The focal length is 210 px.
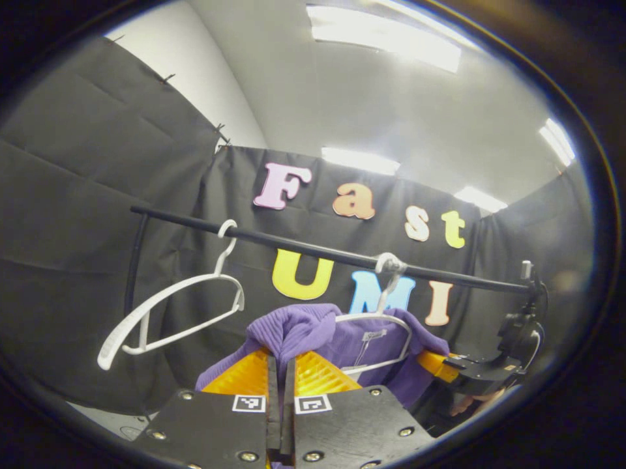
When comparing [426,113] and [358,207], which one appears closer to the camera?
[358,207]

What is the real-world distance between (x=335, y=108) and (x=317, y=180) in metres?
1.765

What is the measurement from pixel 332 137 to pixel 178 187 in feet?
8.326

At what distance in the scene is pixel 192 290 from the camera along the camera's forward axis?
2.838ft

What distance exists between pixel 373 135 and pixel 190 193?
2559 mm

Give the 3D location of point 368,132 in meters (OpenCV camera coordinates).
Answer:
(0.836, -1.591, 2.522)

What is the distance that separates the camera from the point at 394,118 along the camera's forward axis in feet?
6.915

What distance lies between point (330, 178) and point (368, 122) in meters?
1.790

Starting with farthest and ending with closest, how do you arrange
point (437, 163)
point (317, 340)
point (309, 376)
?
1. point (437, 163)
2. point (317, 340)
3. point (309, 376)

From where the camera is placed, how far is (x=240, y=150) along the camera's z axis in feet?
4.148

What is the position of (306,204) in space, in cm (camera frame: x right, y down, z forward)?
(-3.2, -19.7, 118.3)

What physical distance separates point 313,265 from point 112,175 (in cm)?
108.1

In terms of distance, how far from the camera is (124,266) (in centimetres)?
63.1

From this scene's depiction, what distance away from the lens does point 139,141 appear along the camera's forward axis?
0.629 m

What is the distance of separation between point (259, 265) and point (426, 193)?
3.852 feet

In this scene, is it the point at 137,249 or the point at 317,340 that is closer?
the point at 317,340

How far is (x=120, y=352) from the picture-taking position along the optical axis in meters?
0.490

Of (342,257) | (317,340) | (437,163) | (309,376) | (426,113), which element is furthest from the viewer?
(437,163)

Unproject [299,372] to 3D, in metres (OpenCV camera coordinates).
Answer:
(-0.003, 0.085, 0.090)

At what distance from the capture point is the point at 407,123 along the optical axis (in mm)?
2105

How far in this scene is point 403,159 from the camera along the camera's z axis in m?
2.819

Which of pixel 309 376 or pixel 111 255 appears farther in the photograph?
pixel 111 255

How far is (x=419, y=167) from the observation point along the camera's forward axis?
2839mm
